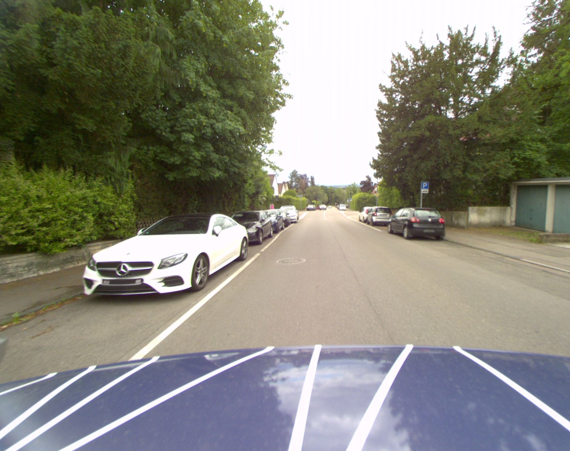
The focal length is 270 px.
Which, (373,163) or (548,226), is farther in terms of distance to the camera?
(373,163)

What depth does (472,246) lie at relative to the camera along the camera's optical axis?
32.6 feet

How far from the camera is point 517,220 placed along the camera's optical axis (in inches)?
548

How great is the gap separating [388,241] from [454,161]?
8626 millimetres

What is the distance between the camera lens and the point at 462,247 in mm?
9989

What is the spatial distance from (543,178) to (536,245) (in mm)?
6779

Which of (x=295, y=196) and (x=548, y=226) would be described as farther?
(x=295, y=196)

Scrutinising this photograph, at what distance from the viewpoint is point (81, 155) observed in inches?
320

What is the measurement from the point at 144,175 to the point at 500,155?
16648 millimetres

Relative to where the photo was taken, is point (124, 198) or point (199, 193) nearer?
point (124, 198)

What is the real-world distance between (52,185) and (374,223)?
1788 centimetres

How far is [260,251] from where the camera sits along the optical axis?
34.8ft

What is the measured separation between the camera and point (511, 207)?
1404cm

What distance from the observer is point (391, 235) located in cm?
1408

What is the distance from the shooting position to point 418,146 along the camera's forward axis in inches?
675

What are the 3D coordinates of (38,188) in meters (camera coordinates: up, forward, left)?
(0.83, 6.57, 5.27)

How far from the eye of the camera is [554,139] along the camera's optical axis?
44.8ft

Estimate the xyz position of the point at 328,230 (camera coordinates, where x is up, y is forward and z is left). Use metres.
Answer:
(-0.31, 17.20, -2.88)

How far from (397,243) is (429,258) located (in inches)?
124

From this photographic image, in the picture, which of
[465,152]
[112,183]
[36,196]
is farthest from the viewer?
[465,152]

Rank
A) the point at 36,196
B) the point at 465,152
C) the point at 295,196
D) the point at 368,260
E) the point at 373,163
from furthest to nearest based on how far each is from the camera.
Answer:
1. the point at 295,196
2. the point at 373,163
3. the point at 465,152
4. the point at 368,260
5. the point at 36,196

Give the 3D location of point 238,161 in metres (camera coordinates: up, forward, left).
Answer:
(3.27, 14.00, 2.27)

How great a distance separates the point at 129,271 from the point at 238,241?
337 cm
